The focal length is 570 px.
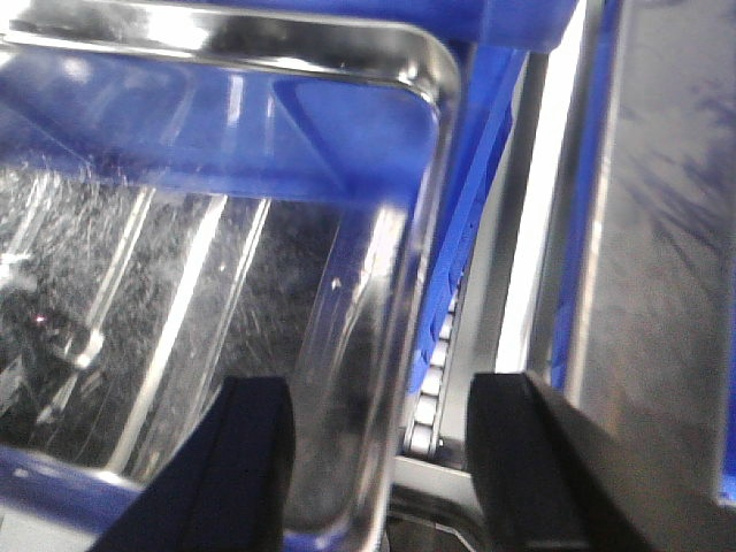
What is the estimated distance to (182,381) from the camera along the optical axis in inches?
9.31

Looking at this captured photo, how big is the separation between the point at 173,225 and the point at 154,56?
73mm

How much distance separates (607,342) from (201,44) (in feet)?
0.627

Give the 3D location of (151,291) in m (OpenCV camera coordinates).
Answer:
(-0.091, 0.014, 0.239)

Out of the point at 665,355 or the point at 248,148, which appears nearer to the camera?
the point at 665,355

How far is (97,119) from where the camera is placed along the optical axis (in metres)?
0.268

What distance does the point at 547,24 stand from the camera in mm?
203

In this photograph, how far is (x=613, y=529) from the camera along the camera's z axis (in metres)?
0.070

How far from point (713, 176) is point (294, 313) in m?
0.154

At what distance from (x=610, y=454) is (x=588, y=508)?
12 millimetres

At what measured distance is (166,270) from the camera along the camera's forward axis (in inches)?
9.66

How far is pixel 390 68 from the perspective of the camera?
0.215 m

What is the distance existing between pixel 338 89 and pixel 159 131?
99 millimetres

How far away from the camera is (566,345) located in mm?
179

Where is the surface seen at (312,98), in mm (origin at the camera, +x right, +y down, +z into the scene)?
(-22, -63, 227)

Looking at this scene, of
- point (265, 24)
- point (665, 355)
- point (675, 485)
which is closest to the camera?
point (675, 485)

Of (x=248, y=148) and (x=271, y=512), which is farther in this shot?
(x=248, y=148)

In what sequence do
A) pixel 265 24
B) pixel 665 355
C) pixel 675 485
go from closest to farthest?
1. pixel 675 485
2. pixel 665 355
3. pixel 265 24

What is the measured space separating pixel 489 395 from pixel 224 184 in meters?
0.201

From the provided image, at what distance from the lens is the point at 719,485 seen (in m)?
0.159

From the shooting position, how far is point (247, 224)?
0.262m

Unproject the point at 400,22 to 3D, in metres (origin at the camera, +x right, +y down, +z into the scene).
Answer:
(0.012, -0.087, 0.212)

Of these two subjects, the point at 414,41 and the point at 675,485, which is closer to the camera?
the point at 675,485
